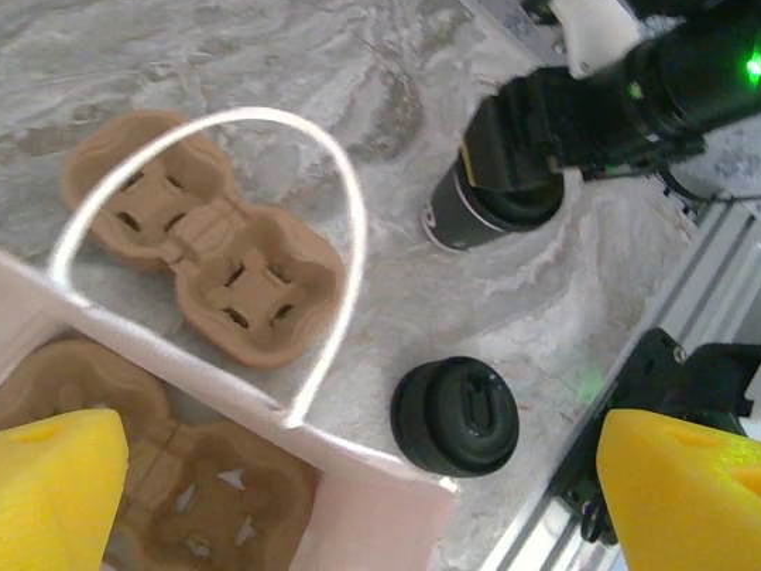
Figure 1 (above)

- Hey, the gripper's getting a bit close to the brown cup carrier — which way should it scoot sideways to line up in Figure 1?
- Left.
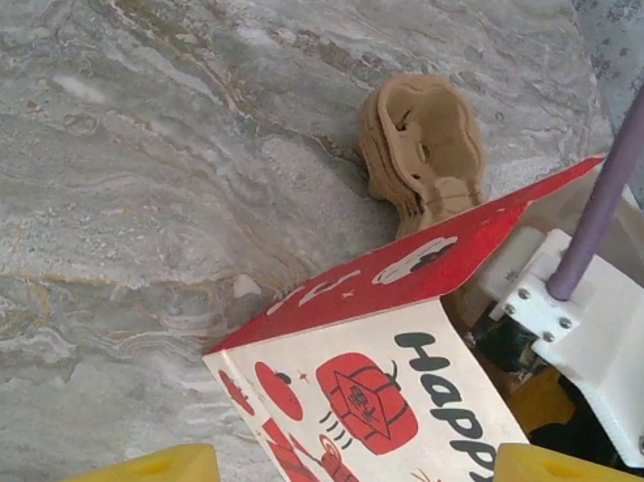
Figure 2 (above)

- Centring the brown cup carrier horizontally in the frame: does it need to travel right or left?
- Left.
